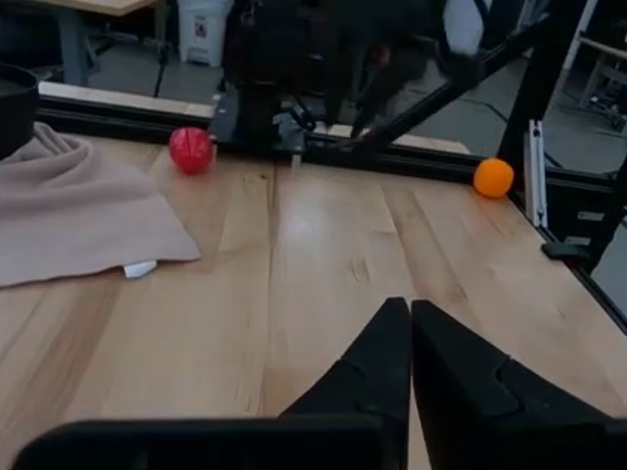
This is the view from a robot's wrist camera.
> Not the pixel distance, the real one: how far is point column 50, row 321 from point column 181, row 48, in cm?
About 455.1 cm
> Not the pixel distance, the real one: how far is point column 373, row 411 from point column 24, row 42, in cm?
About 307.6 cm
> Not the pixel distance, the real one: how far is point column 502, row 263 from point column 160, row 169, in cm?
About 40.7 cm
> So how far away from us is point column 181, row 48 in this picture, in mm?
About 4454 mm
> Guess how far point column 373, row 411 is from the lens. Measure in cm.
About 6.0 cm
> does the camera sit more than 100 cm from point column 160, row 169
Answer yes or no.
No
